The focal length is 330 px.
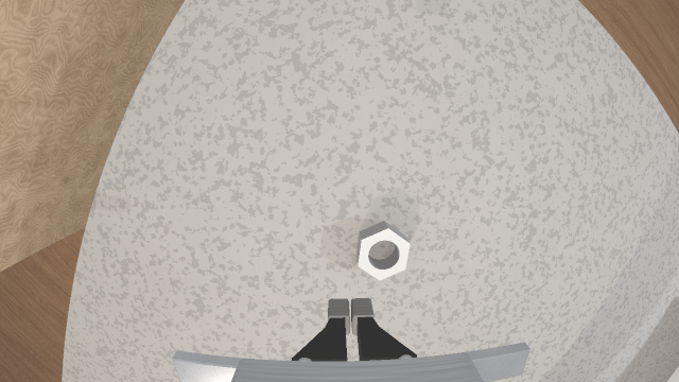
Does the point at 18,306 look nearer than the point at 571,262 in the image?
No

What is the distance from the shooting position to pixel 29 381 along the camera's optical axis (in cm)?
109.0

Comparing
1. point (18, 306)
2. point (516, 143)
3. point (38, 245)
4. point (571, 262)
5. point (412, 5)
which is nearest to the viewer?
point (412, 5)

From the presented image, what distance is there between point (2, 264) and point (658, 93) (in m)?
2.055

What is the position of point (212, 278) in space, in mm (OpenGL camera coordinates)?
(-113, -78, -277)

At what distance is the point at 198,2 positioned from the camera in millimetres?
229

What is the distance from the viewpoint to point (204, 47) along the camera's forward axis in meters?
0.237

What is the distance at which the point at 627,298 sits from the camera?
30.3 centimetres

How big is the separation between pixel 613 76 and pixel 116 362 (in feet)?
2.087

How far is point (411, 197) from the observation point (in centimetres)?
26.7

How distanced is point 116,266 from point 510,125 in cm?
39.0

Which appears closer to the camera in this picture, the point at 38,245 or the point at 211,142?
the point at 211,142

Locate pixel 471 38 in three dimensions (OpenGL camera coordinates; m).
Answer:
(0.109, 0.125, -0.241)

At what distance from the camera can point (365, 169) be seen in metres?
0.261

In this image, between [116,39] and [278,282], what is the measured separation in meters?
0.531

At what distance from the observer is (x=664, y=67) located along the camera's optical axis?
846 mm

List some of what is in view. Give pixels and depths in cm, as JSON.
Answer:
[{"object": "nut", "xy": [385, 263], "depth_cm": 26.7}]

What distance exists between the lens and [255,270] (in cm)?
27.6
